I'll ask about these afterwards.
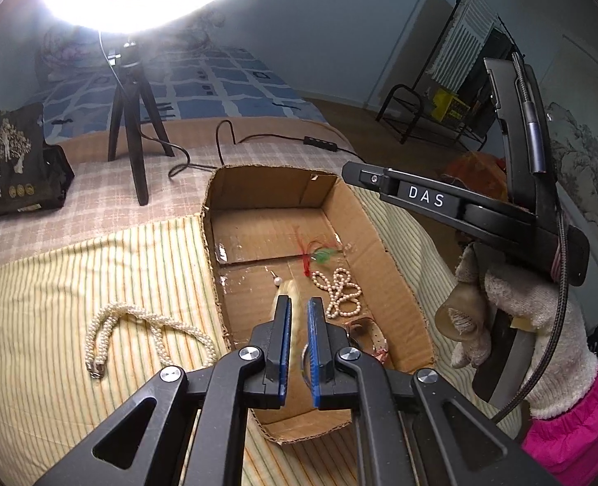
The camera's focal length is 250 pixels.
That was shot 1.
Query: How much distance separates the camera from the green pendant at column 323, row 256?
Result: 303 millimeters
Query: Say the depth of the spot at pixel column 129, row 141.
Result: 241 millimeters
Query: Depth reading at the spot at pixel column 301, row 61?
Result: 1420 millimeters
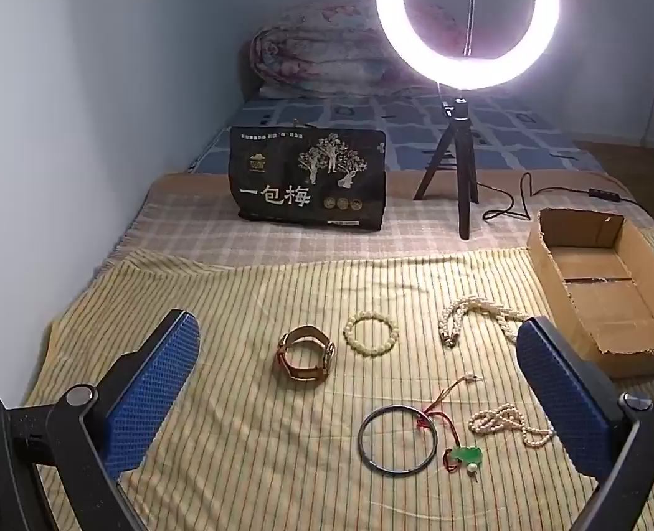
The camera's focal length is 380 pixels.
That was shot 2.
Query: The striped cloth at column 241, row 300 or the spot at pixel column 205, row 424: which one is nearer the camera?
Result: the spot at pixel column 205, row 424
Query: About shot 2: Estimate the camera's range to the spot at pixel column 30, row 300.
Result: 364 millimeters
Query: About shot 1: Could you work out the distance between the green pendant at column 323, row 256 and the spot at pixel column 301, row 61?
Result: 1679 millimeters
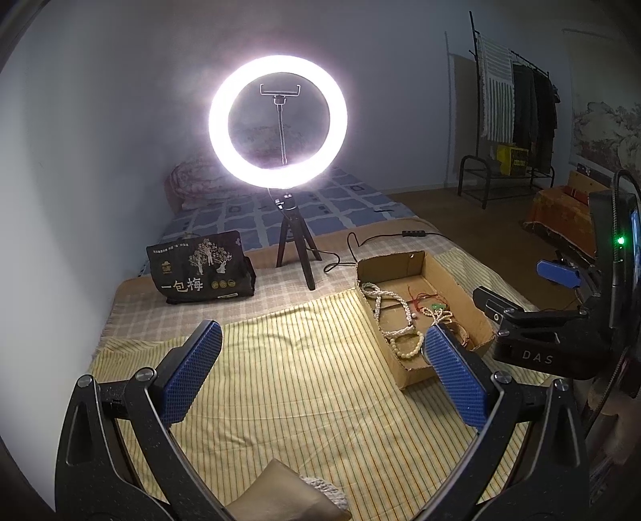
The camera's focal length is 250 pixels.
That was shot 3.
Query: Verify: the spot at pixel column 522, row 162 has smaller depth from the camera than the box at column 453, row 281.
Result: no
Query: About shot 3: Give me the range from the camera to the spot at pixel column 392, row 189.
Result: 2030 millimeters
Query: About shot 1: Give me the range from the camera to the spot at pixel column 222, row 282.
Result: 243 millimeters
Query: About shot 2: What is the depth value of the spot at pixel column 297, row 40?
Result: 1073 millimeters
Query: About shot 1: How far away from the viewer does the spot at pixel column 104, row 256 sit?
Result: 215 millimeters
